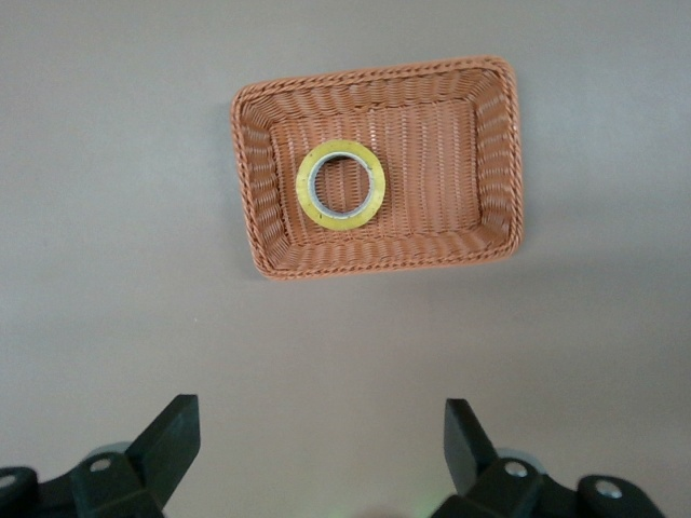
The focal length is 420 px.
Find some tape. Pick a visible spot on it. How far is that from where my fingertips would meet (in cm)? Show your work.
Where the fingertips would meet: at (322, 421), depth ≈ 16.4 cm
Tape: at (307, 200), depth ≈ 52.7 cm
Ahead = object depth − fingertip depth = 52.7 − 16.4 = 36.3 cm
Right of the fingertips ≈ -4.2 cm
Down from the fingertips ≈ -14.2 cm
Distance = √(ahead² + right² + down²) = √(36.3² + (-4.2)² + (-14.2)²) = 39.2 cm
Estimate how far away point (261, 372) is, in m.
0.64
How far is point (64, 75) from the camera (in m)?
0.56
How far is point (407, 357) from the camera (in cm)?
62.4
